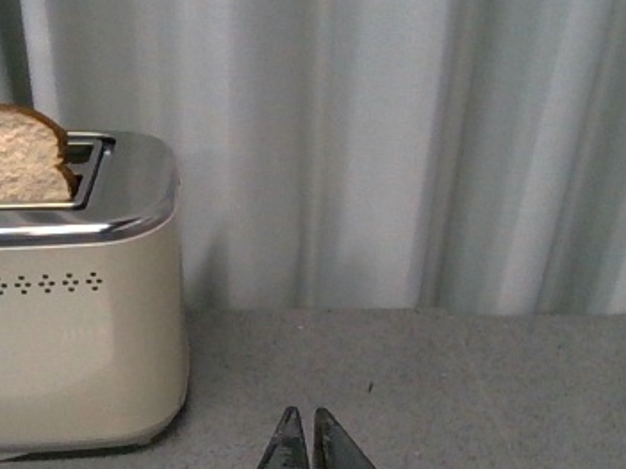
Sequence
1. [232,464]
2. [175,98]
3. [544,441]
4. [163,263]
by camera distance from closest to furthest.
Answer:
[163,263] → [232,464] → [544,441] → [175,98]

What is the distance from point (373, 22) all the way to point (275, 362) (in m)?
0.278

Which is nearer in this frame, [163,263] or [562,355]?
[163,263]

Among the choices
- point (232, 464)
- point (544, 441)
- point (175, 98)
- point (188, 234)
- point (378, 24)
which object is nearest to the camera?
point (232, 464)

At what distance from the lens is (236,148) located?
0.582 meters

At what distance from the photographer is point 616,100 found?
62.2cm

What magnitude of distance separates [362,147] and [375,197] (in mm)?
45

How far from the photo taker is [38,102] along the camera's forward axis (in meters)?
0.556

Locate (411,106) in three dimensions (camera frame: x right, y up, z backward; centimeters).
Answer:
(7.4, 9.9, -56.6)

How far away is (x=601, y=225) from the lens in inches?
26.47

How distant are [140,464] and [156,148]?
0.217 metres

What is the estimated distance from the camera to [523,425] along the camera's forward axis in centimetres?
53.0

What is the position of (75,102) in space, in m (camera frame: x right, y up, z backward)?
(-0.196, 0.109, -0.572)

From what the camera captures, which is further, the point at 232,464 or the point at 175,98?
the point at 175,98

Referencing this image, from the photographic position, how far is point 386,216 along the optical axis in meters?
0.625

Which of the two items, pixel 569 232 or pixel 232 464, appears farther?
pixel 569 232

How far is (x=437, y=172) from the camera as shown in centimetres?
61.8

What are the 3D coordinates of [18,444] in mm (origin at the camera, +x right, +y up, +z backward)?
(-195, -140, -446)

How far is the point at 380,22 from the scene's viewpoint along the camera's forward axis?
1.818ft

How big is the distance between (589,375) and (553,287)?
0.123 metres

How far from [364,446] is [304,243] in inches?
9.05

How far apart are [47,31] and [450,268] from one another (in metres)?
0.416

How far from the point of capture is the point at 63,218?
38.4 cm
